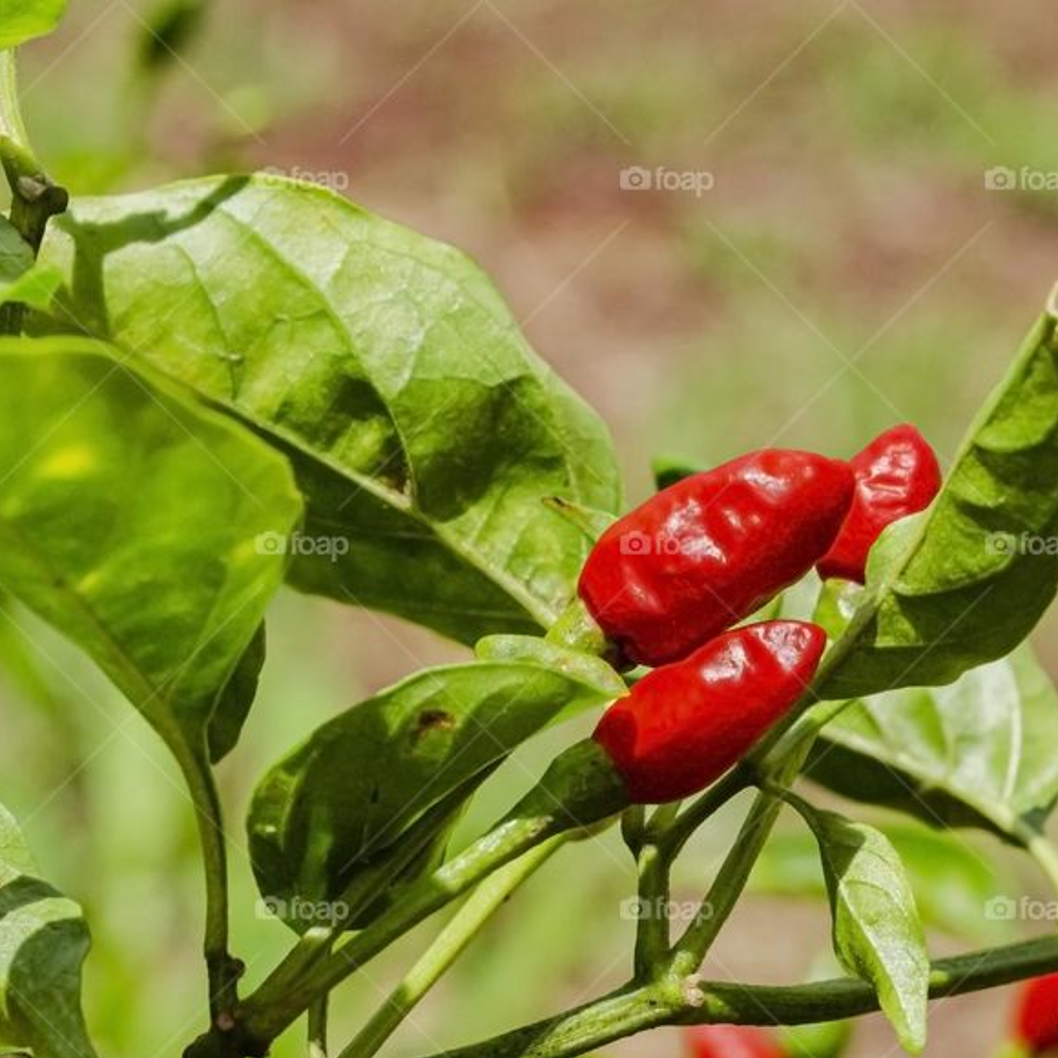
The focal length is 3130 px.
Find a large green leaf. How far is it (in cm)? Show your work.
Position in the image: (356, 391)
Opposite edges: (82, 199), (575, 571)
Size in the image = sqrt((575 - 82)^2 + (571 - 199)^2) = 618 px
Real size: about 5.2 cm
Distance from the camera = focal length * real size / size in the image = 3130 * 5.2 / 618 = 26.3 cm
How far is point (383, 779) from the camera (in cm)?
24.0
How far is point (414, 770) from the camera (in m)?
0.239
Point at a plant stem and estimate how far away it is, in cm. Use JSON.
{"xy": [466, 871], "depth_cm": 24.2}
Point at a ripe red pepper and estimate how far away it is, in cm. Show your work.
Position in the image: (712, 551)
Opposite edges: (595, 621), (847, 467)
Size in the image = sqrt((847 - 595)^2 + (621 - 467)^2) = 295 px
Real size: about 2.4 cm
Distance from the camera = focal length * real size / size in the image = 3130 * 2.4 / 295 = 25.5 cm
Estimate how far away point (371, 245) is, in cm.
26.1
